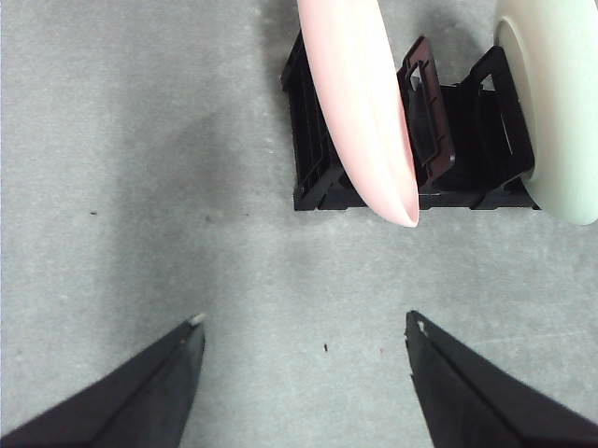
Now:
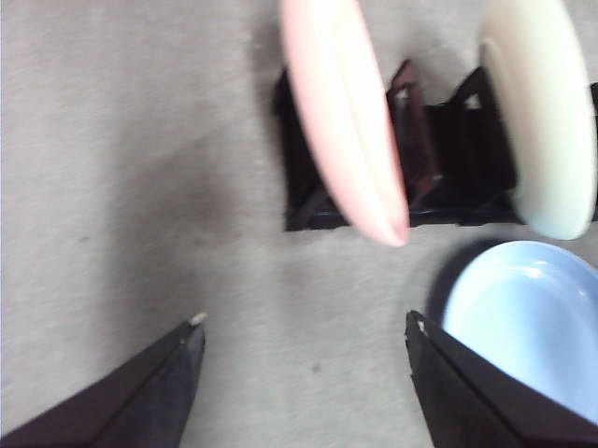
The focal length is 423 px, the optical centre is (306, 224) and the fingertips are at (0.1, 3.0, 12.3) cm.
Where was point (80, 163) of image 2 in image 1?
[88, 137]
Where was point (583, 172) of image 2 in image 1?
out of view
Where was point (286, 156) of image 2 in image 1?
[296, 135]
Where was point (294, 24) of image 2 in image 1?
[309, 2]
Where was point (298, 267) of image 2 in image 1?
[308, 247]
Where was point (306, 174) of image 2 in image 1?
[318, 153]
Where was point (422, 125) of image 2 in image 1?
[436, 105]
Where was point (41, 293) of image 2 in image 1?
[50, 267]
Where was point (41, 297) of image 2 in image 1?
[50, 270]
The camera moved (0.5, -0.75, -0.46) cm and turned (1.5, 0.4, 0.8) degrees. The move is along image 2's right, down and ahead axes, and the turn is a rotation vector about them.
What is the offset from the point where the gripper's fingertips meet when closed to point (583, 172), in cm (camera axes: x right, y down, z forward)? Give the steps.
In image 1: out of view, so can't triangulate
Estimated depth ≈ 25.0 cm
Right of the camera = (x - centre x) · depth / focal length = (583 - 306) · 25.0 / 423 = 16.4 cm
Down from the camera = (y - centre y) · depth / focal length = (172 - 224) · 25.0 / 423 = -3.1 cm
From the fingertips = (right, down, depth) - fingertips = (16.4, -3.1, 25.0) - (0.1, 3.0, 12.3) = (16.3, -6.1, 12.7) cm
Would the fingertips close on that exact spot? no
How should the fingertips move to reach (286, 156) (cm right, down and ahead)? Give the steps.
In image 1: (296, 135)
Lens distortion: small
Without the rotation = (296, 135) rotated by (-1.5, -0.4, -0.8) degrees = (292, 147)
Disparity in y = 147 - 156 = -9 px, too small to triangulate
Estimated depth ≈ 34.7 cm
Right of the camera = (x - centre x) · depth / focal length = (286 - 306) · 34.7 / 423 = -1.6 cm
Down from the camera = (y - centre y) · depth / focal length = (156 - 224) · 34.7 / 423 = -5.6 cm
From the fingertips = (right, down, depth) - fingertips = (-1.6, -5.6, 34.7) - (0.1, 3.0, 12.3) = (-1.7, -8.6, 22.4) cm
Would the fingertips close on that exact spot? no
